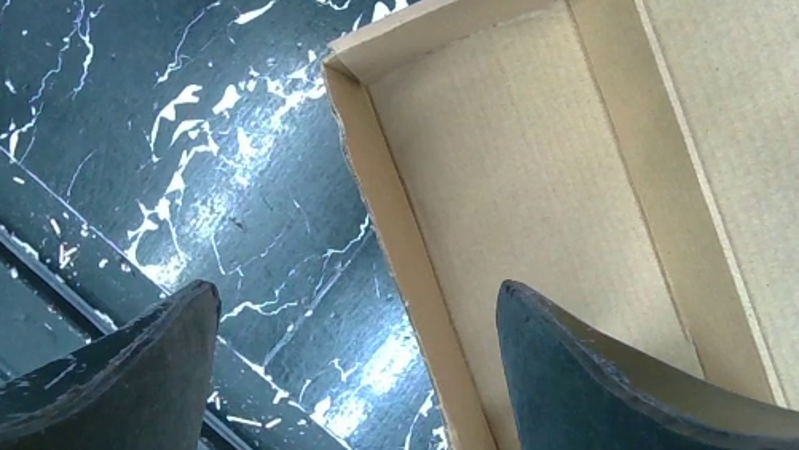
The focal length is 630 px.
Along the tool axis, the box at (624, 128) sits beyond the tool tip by 9.5 cm.
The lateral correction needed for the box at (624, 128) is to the right.
